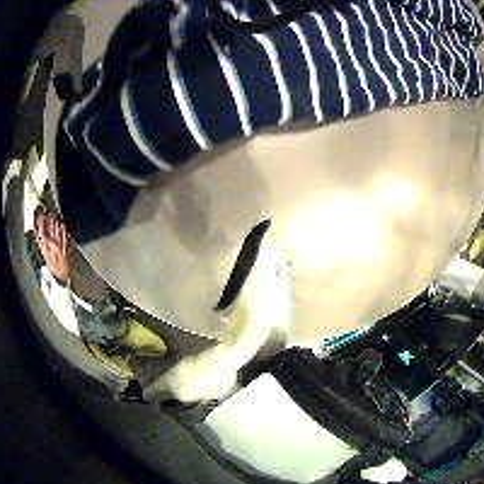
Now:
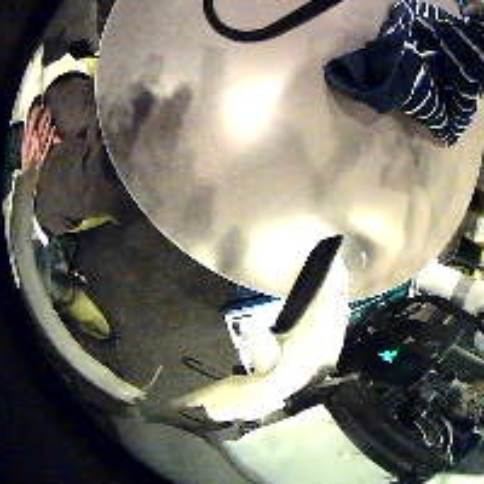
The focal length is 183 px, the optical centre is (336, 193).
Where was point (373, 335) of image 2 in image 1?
[390, 340]
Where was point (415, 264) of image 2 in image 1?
[424, 280]
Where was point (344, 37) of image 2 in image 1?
hidden
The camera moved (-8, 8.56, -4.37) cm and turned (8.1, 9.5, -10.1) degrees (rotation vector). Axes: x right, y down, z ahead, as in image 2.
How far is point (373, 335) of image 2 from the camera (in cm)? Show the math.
Same point in image 1: (390, 340)
Lens distortion: too large to triangulate
Depth by eye ≈ 35.8 cm
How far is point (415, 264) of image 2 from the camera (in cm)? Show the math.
Same point in image 1: (424, 280)
Lens distortion: too large to triangulate
Depth by eye ≈ 34.8 cm
